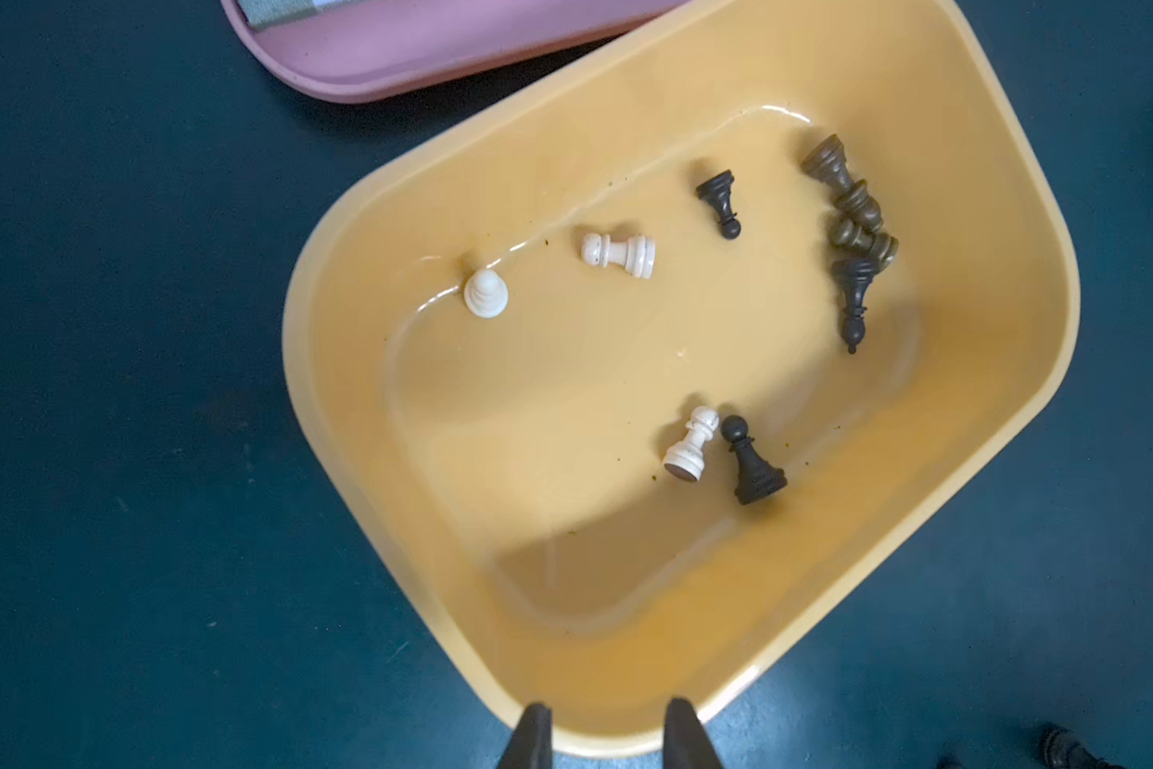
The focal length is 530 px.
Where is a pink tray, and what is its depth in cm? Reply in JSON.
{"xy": [440, 29], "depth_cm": 19.5}
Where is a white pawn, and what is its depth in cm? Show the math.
Location: (631, 254)
Opposite edges: (581, 247), (654, 259)
Span in the image = sqrt((654 - 581)^2 + (259 - 247)^2) = 74 px
True span ≈ 2.8 cm
Distance = focal length * true span / span in the image = 530 * 2.8 / 74 = 20.1 cm
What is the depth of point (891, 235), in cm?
23.5
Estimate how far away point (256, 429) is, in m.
0.182
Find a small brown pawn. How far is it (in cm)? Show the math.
Location: (763, 479)
Opposite edges: (742, 418), (763, 497)
Span in the image = sqrt((763 - 742)^2 + (497 - 418)^2) = 82 px
True span ≈ 3.1 cm
Distance = focal length * true span / span in the image = 530 * 3.1 / 82 = 20.0 cm
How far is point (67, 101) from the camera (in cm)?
17.2
